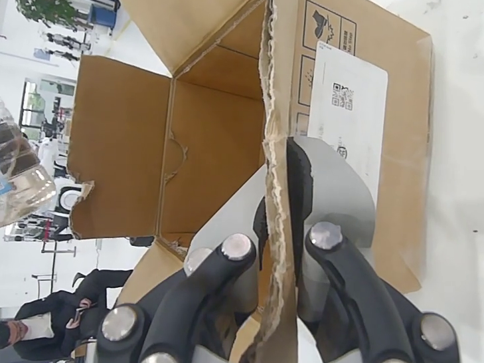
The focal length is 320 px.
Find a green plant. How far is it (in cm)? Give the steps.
Position in the image: (38, 7)
Opposite edges: (17, 6), (86, 17)
Apparent span = √((86 - 17)² + (17 - 6)²) = 70 px
Physical span ≈ 106.7 cm
Distance = focal length × physical span / apparent span = 320 × 106.7 / 70 = 487.8 cm
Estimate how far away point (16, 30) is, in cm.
522.9
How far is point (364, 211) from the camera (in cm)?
9.7
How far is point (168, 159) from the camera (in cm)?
36.5
